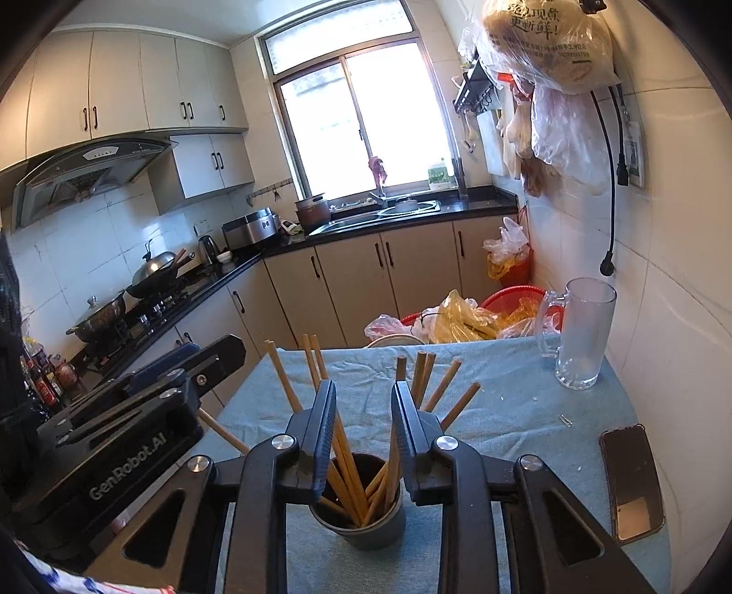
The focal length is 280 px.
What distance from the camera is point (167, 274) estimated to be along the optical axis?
1112 mm

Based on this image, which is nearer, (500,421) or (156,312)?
(500,421)

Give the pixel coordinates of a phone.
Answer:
(634, 482)

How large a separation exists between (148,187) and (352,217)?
4.513 ft

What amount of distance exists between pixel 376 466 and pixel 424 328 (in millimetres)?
670

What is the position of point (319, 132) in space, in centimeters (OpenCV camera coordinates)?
(-30.2, -134.1, 172.2)

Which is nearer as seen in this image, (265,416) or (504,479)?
(504,479)

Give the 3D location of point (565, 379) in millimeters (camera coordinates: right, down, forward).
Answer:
(314, 98, 340)

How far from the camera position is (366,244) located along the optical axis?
1407 mm

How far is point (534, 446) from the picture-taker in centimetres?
27.6

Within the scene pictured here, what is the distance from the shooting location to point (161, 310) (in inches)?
41.12

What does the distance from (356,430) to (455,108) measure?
5.969 ft

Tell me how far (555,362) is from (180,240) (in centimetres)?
201.0

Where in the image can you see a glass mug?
(579,336)

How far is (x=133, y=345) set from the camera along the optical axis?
805 mm

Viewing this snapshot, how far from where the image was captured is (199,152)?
132.1cm

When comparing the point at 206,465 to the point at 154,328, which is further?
the point at 154,328

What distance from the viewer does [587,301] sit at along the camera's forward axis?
0.886 ft

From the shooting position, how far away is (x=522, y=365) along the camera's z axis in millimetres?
405
